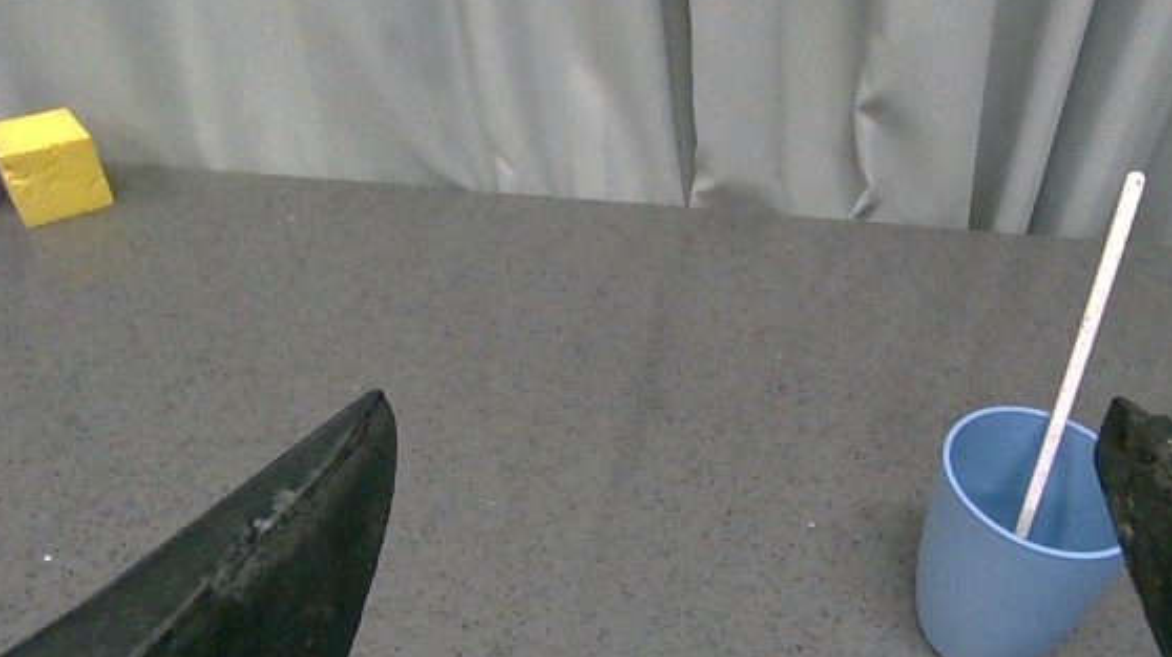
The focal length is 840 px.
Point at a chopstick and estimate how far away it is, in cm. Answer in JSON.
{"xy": [1084, 349], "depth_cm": 31.1}
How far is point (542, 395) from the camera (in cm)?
50.5
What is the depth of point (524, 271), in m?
0.620
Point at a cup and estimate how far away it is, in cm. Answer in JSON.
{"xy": [1005, 561], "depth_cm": 31.1}
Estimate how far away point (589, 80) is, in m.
0.641
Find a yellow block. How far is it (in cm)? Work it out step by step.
Pixel: (49, 164)
Endpoints: (32, 116), (66, 217)
Size in the image = sqrt((66 - 32)^2 + (217 - 116)^2) = 107 px
Actual size: about 8.0 cm
Distance = focal length * actual size / size in the image = 840 * 8.0 / 107 = 62.8 cm
